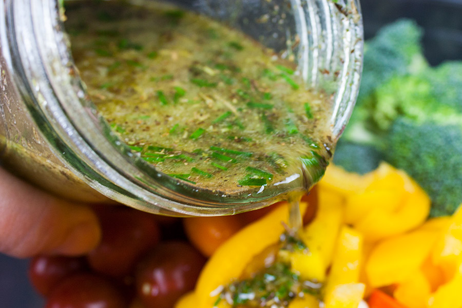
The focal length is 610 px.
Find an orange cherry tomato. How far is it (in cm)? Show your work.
Position in the image: (210, 231)
Opposite edges: (186, 235), (244, 224)
Span in pixels = √((244 − 186)² + (235 − 224)²) = 59 px
True span ≈ 1.7 cm
Depth = focal length × true span / span in pixels = 610 × 1.7 / 59 = 17.6 cm
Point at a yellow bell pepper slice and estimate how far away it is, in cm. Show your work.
Position in the image: (325, 227)
Opposite edges: (324, 271), (331, 193)
Span in pixels = √((331 − 324)² + (271 − 193)²) = 78 px
True span ≈ 2.1 cm
Depth = focal length × true span / span in pixels = 610 × 2.1 / 78 = 16.4 cm
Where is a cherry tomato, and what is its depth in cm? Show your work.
Position in the image: (122, 240)
Opposite edges: (98, 271), (143, 212)
Span in pixels = √((143 − 98)² + (271 − 212)²) = 74 px
True span ≈ 2.2 cm
Depth = focal length × true span / span in pixels = 610 × 2.2 / 74 = 18.1 cm
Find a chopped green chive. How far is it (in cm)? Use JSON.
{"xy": [231, 151], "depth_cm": 13.7}
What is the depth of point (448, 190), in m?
0.19
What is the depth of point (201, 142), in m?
0.14
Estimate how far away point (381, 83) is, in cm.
23.3
